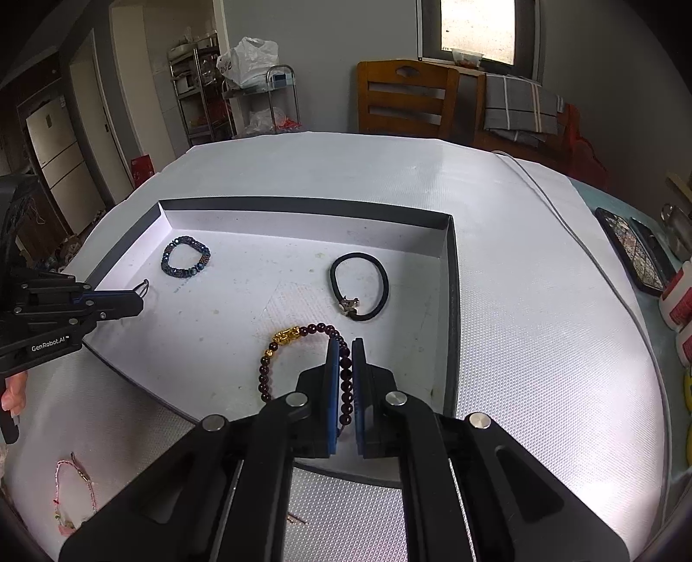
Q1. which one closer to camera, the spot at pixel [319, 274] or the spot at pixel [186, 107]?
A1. the spot at pixel [319, 274]

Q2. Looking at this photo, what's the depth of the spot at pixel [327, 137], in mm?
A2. 419 millimetres

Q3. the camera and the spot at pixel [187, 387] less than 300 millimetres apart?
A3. yes

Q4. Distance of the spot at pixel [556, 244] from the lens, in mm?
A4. 207 millimetres

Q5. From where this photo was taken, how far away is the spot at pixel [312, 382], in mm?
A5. 90 millimetres

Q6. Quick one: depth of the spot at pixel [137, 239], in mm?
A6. 213 millimetres

